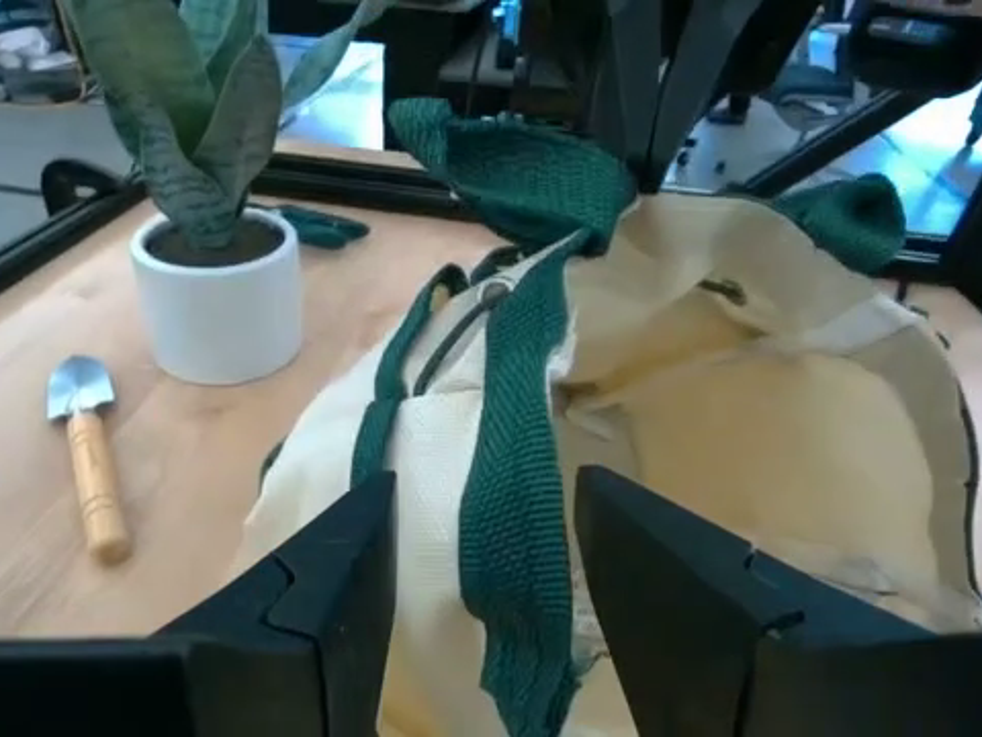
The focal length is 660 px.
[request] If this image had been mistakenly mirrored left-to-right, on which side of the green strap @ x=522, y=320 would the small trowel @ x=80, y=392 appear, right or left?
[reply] right
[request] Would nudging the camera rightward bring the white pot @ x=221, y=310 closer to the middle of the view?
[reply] no
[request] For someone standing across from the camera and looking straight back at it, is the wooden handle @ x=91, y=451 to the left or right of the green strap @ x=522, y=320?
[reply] right
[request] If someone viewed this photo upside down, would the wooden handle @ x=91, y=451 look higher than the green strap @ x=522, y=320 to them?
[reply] yes
